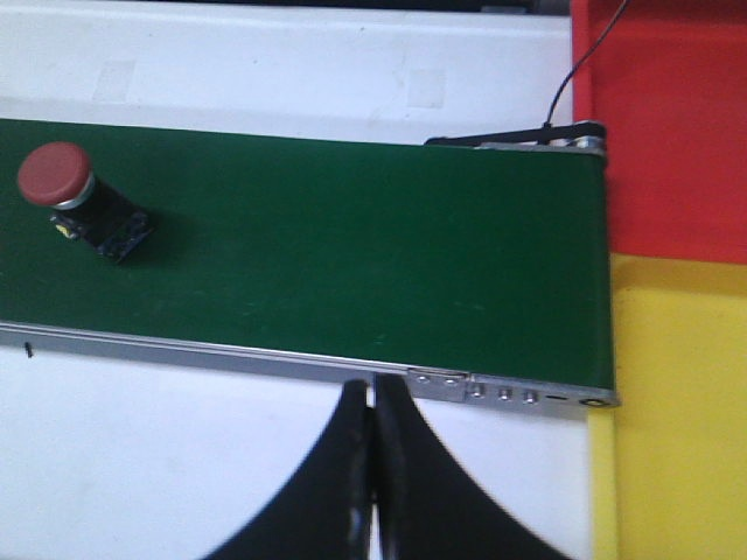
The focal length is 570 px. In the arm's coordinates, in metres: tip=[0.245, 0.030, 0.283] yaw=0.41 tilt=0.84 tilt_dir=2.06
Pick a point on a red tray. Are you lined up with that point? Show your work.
Red tray: pixel (665, 130)
Where the gripper would land if lowered vertically: (425, 517)
Error right in the image ≈ 0.199 m
Error up in the image ≈ 0.268 m
Image right, in the arm's axes = (cos(yaw), sin(yaw)) = (cos(0.41), sin(0.41)) = (0.917, 0.399)
Image up, in the arm's axes = (-sin(yaw), cos(yaw)) = (-0.399, 0.917)
Move = error right × image right + error up × image up = 0.199 × (0.917, 0.399) + 0.268 × (-0.399, 0.917) = (0.076, 0.325) m
Target = tip + move = (0.245, 0.030) + (0.076, 0.325) = (0.321, 0.355) m
Distance to move = √(0.076² + 0.325²) = 0.334 m
Lined up (within 0.02 m)? 0.334 ≥ 0.02, so no
